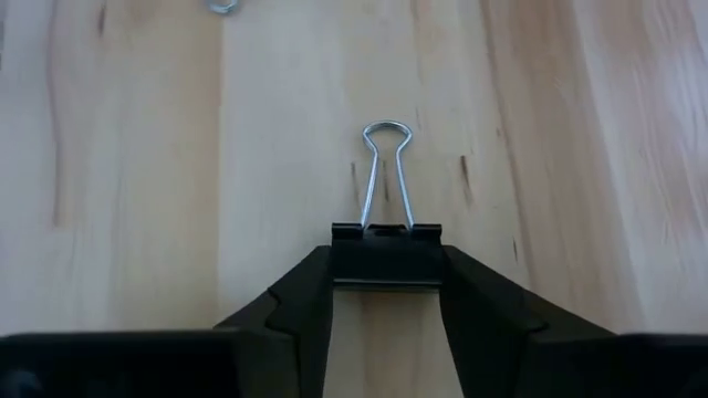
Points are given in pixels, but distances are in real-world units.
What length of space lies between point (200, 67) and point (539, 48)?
0.111 meters

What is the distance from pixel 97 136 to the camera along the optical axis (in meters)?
0.111

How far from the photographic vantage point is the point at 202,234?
10.5cm

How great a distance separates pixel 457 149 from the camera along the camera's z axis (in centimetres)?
11.0

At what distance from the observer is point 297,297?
0.072 m

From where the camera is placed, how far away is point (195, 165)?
0.359ft

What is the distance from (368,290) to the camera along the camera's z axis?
97mm

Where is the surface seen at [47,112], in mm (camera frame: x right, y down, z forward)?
(-98, -29, 113)

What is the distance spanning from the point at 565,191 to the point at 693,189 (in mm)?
39

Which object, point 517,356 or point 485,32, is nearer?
point 517,356

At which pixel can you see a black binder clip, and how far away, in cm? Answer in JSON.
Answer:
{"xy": [386, 253], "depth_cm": 9.5}

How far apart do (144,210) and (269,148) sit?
42mm

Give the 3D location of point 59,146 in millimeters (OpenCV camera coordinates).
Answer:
(-93, -18, 110)

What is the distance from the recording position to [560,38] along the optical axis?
11.7cm

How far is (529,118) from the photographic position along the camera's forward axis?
0.112m

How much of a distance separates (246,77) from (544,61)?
9.7 centimetres

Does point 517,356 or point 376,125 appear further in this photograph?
point 376,125

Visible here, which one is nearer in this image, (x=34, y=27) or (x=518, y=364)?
(x=518, y=364)
